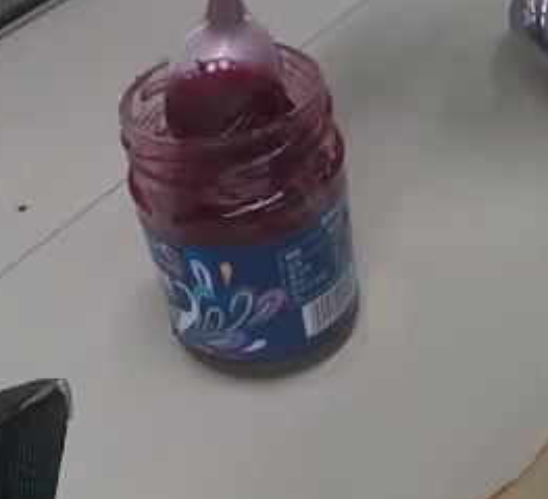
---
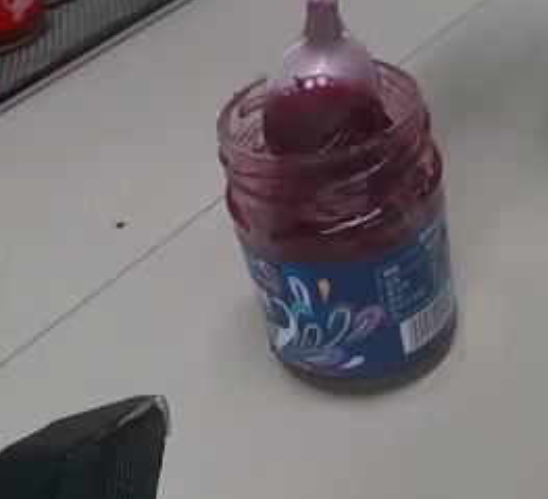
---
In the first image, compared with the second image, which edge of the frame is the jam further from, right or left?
Right
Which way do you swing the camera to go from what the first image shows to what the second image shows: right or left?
Left
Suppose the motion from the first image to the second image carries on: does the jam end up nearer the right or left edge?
Right
